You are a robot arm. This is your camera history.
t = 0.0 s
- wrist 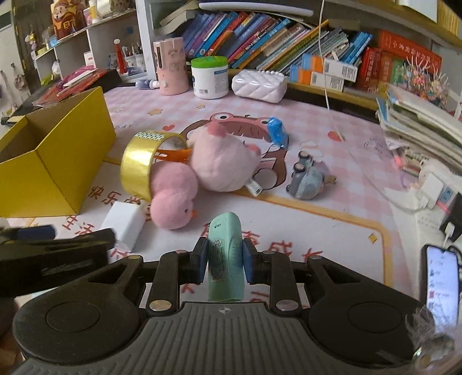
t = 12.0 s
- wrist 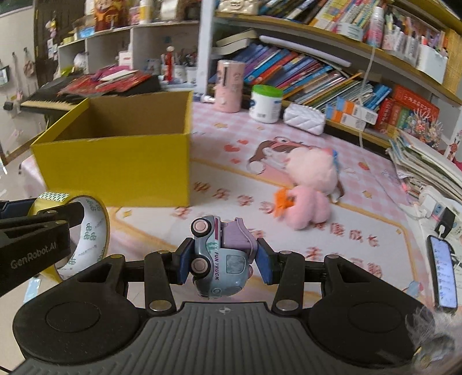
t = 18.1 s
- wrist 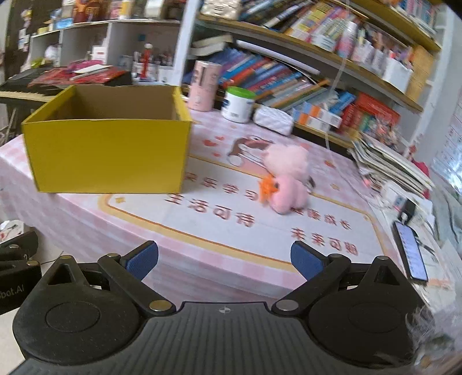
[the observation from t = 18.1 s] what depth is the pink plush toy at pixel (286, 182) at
Along the camera's viewing axis, the pink plush toy at pixel (286, 182) is 34.4 centimetres out.
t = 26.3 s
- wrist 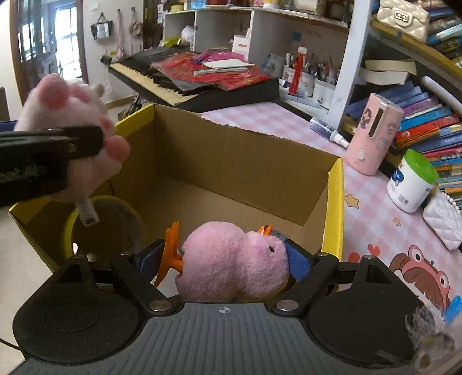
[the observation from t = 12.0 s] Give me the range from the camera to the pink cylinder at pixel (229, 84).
The pink cylinder at pixel (229, 84) lies at roughly 59.3 centimetres from the camera.
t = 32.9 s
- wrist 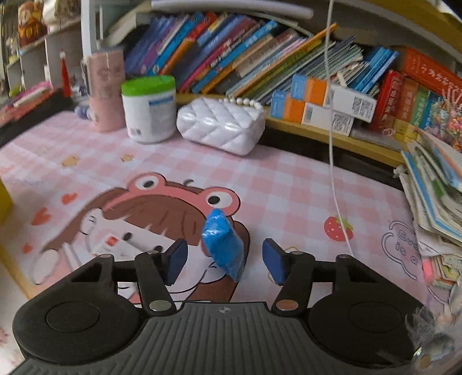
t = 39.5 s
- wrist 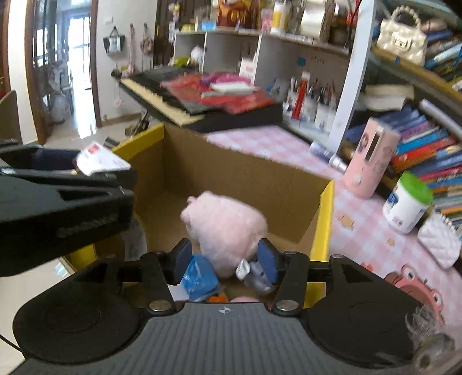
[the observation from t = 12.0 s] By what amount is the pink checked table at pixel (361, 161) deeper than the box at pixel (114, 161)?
With the box at pixel (114, 161) set to zero depth, the pink checked table at pixel (361, 161) sits at 26.7 centimetres.
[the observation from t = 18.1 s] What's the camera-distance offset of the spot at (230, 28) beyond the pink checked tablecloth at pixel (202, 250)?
The distance from the camera to the spot at (230, 28) exceeds that to the pink checked tablecloth at pixel (202, 250) by 40.4 centimetres.
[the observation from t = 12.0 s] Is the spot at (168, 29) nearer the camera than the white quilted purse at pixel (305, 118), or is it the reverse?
Of the white quilted purse at pixel (305, 118) and the spot at (168, 29), the one nearer the lens is the white quilted purse at pixel (305, 118).
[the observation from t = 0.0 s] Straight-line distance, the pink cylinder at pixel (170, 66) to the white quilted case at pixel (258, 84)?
Straight-line distance, the pink cylinder at pixel (170, 66) to the white quilted case at pixel (258, 84): 24.3 centimetres.
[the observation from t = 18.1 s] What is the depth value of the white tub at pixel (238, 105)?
The camera's distance to the white tub at pixel (238, 105) comes out to 62.5 centimetres.
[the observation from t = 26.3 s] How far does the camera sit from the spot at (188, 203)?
From where the picture was taken, the spot at (188, 203) is about 29.8 centimetres away.
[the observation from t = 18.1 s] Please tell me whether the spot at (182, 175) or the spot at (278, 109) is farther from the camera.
Between the spot at (182, 175) and the spot at (278, 109), the greater distance from the camera belongs to the spot at (278, 109).
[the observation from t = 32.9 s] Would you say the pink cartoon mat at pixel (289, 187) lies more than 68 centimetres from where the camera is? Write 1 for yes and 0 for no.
0
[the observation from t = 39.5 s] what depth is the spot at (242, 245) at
The camera sees the spot at (242, 245) at a depth of 21.2 centimetres.
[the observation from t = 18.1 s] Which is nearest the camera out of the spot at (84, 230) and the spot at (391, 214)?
Between the spot at (84, 230) and the spot at (391, 214), the one more in the foreground is the spot at (84, 230).
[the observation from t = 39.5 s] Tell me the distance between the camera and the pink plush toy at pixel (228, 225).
The pink plush toy at pixel (228, 225) appears at a camera distance of 22.1 centimetres.
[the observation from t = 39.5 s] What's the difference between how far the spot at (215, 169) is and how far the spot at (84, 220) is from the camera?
How much farther the spot at (215, 169) is than the spot at (84, 220) from the camera: 22.1 centimetres.
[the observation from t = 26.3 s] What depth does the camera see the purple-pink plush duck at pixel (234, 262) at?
The depth of the purple-pink plush duck at pixel (234, 262) is 11.0 centimetres.
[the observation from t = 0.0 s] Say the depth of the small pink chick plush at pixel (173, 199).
In camera coordinates, the small pink chick plush at pixel (173, 199) has a depth of 22.2 centimetres.
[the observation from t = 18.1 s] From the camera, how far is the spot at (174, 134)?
The picture puts the spot at (174, 134) at a depth of 26.5 centimetres.
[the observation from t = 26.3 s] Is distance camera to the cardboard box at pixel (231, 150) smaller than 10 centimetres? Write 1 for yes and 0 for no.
0
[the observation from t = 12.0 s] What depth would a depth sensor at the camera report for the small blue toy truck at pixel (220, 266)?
The small blue toy truck at pixel (220, 266) sits 12.4 centimetres from the camera.
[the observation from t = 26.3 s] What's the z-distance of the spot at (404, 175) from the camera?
From where the picture was taken, the spot at (404, 175) is about 30.5 centimetres away.
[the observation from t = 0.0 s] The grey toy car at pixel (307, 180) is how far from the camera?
The range from the camera to the grey toy car at pixel (307, 180) is 24.3 centimetres.
